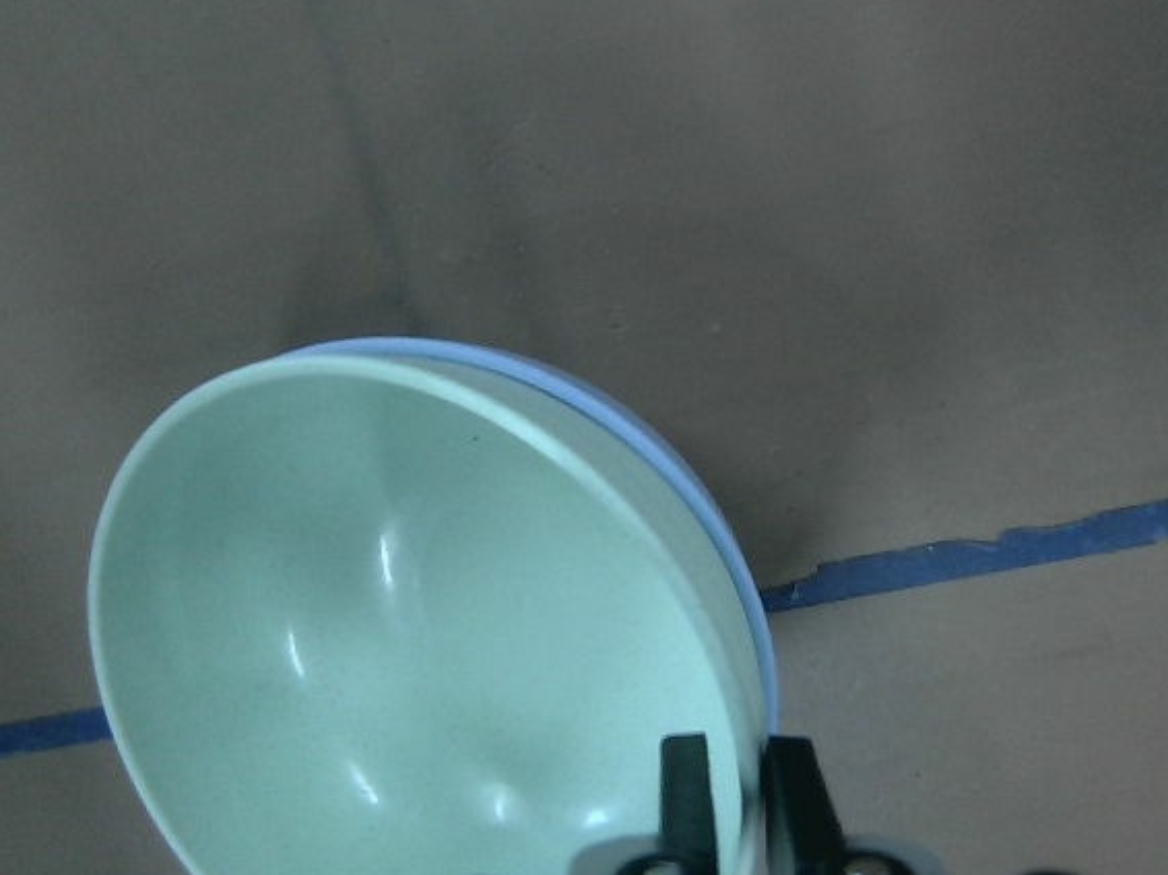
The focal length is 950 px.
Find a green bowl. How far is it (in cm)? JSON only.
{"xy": [391, 657], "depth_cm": 22.5}
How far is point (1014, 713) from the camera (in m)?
0.231
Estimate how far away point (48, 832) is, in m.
0.276
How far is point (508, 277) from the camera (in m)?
0.217
